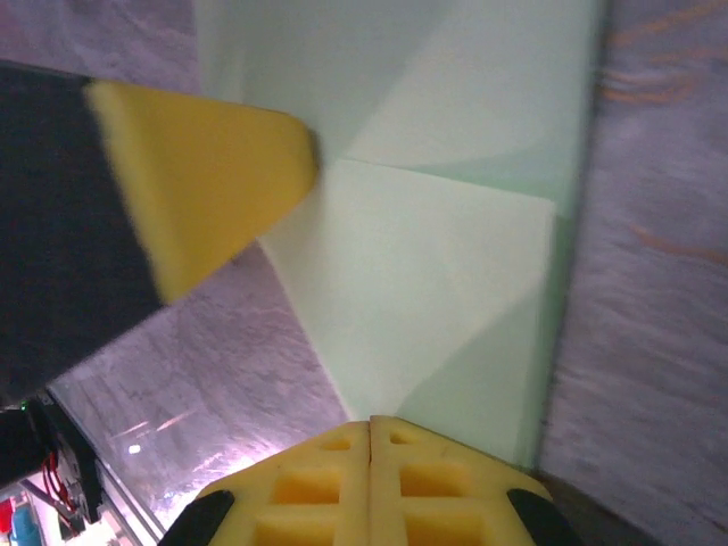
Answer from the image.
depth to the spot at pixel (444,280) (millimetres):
79
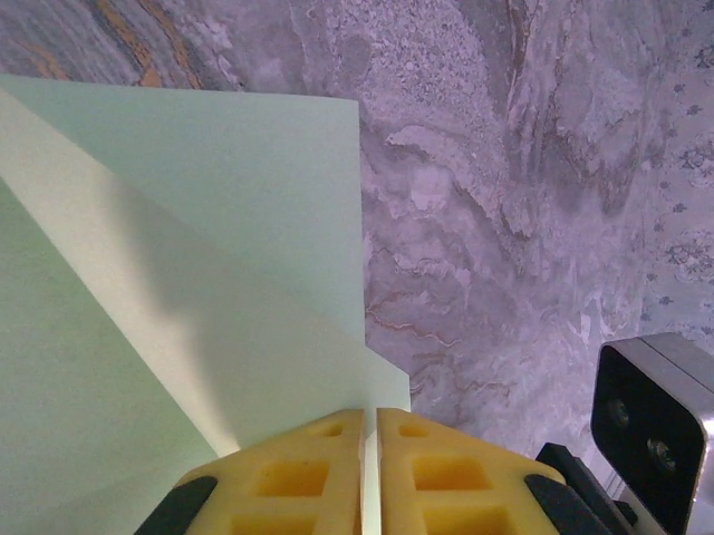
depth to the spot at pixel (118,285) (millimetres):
73
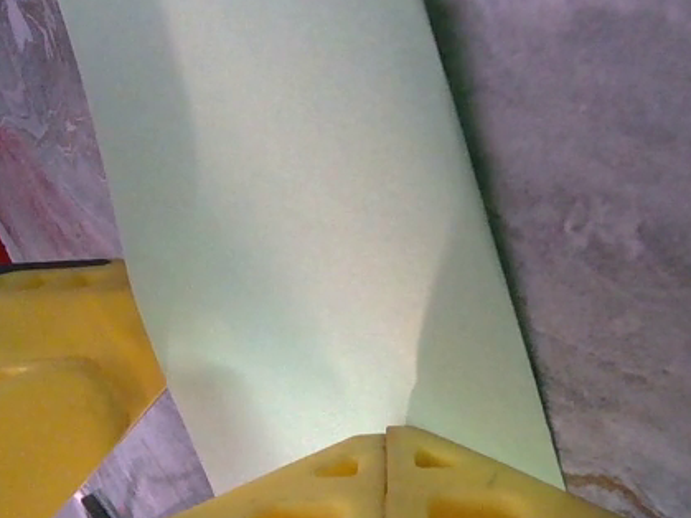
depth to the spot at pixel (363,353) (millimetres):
86
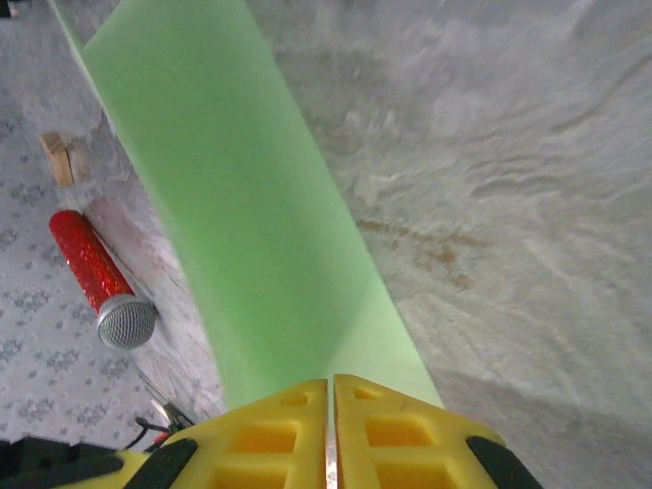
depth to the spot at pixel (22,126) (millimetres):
619
